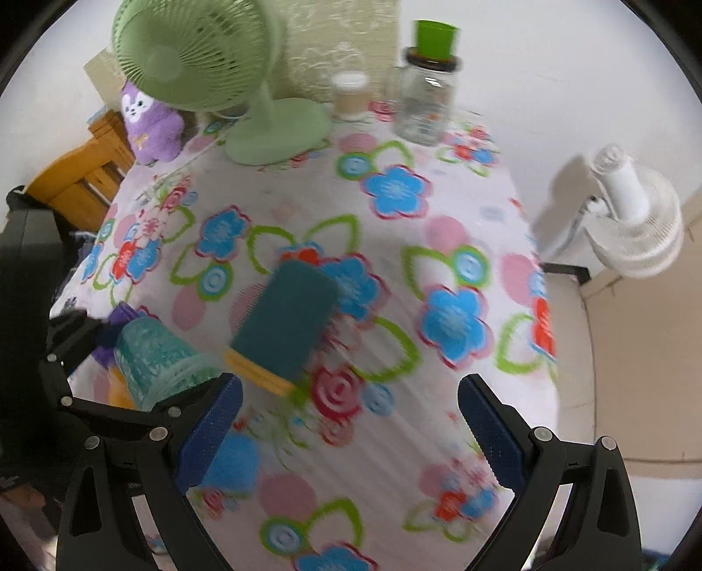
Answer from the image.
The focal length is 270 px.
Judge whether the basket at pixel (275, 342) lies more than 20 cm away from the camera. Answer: I don't see the basket anywhere in the frame.
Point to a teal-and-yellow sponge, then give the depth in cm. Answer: (285, 325), 21.1 cm
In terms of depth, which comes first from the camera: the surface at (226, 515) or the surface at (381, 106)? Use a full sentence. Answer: From the camera's viewpoint, the closer of the surface at (226, 515) and the surface at (381, 106) is the surface at (226, 515).
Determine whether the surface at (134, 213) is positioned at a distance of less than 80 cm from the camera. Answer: Yes
